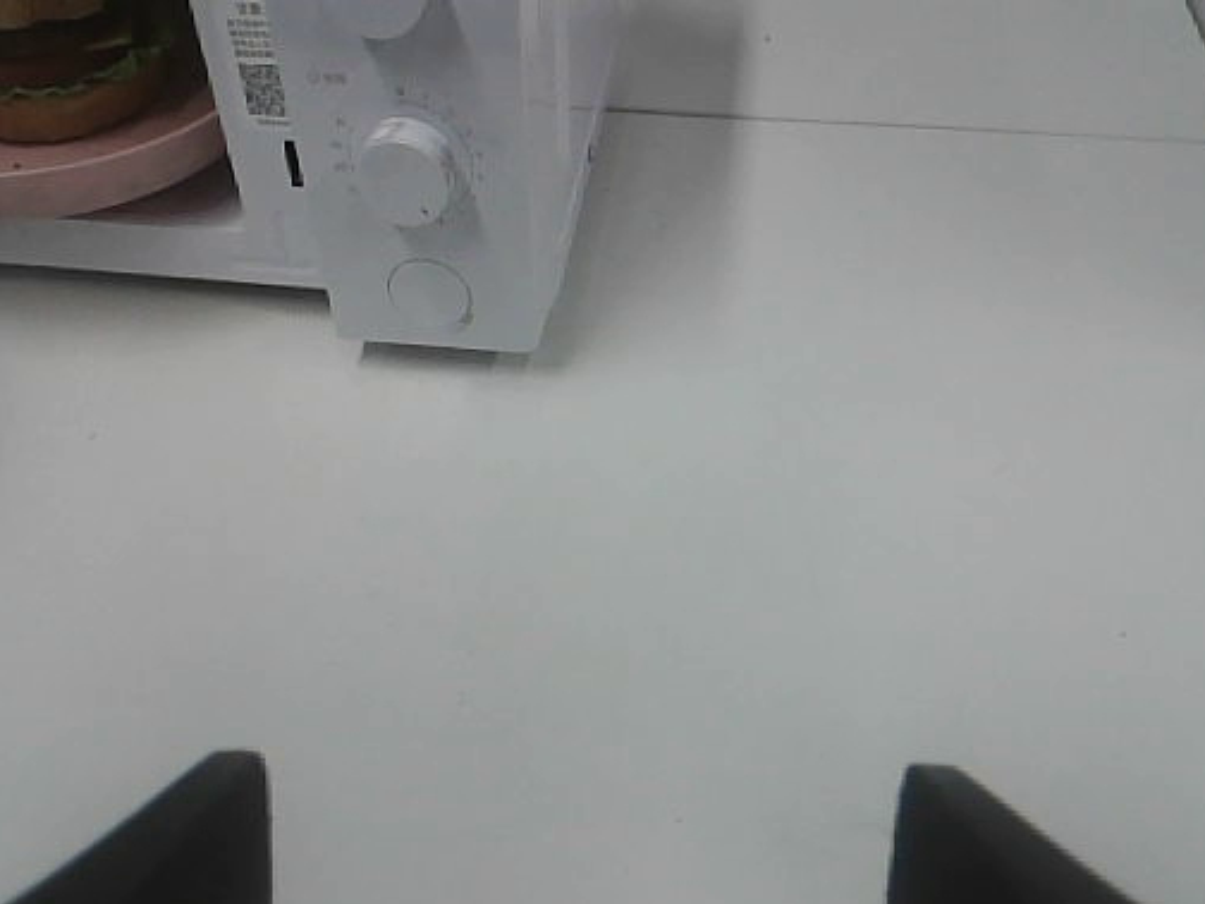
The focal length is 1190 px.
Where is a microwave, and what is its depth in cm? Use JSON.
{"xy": [381, 154], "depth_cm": 42.9}
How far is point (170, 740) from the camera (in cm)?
41.0
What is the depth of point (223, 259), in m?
0.497
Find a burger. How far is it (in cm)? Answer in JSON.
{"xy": [20, 70], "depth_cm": 46.8}
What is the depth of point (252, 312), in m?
0.556
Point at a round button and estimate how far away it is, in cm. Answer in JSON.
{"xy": [429, 292], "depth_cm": 48.8}
